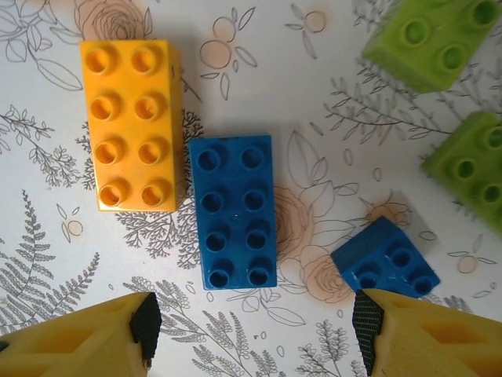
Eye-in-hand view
Input: To get the small blue brick at pixel (386, 263) onto the orange-yellow oblong brick at pixel (129, 126), is the required image direction down or up?
Output: up
Input: The gripper stays where it is. In which sideways direction in the picture should the orange-yellow oblong brick at pixel (129, 126) be moved to line up with it?
Output: right
Input: Tell me the move, in the camera's own directions (left/right, up/down, forward/back), that brings the blue oblong brick at pixel (234, 210) to where the small blue brick at pixel (386, 263) is. Use m. Use signs: + is right and down and forward.
Output: 0.062, 0.022, 0.005
Input: If the gripper were moved 0.081 metres forward, would its fingertips stop short of the orange-yellow oblong brick at pixel (129, 126)?
Output: no
